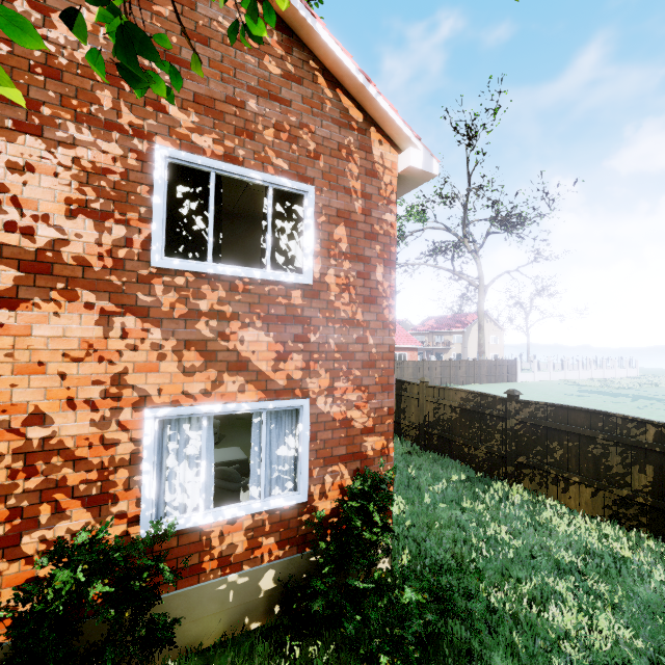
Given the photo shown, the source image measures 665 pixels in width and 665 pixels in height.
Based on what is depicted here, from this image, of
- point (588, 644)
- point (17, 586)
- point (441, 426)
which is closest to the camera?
point (17, 586)

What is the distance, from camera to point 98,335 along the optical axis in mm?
3521

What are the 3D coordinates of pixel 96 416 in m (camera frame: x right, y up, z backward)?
(-2.49, -0.88, -3.50)

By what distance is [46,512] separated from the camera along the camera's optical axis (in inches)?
130

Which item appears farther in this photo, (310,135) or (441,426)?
(441,426)

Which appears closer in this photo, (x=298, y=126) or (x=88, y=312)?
(x=88, y=312)

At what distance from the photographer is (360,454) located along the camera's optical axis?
198 inches

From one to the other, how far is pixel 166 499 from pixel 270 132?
4.82 meters

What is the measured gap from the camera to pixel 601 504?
681 cm

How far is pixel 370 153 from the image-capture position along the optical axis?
525 centimetres

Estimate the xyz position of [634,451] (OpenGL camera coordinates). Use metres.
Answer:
(5.78, -2.28, -6.37)

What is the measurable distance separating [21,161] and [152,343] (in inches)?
83.6

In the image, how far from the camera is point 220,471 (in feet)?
17.0

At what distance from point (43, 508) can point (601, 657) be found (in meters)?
6.32

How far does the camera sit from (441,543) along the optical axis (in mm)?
5973

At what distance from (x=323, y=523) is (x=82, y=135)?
553 centimetres

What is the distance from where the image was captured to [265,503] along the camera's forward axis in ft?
14.2

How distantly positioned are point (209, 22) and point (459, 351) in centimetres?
5637

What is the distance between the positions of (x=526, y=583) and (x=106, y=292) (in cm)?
683

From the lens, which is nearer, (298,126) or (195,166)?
(195,166)

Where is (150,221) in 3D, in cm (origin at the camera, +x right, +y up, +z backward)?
(-207, 126, -378)

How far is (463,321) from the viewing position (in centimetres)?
5672

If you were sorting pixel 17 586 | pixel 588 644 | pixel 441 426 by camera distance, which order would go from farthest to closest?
pixel 441 426 > pixel 588 644 > pixel 17 586
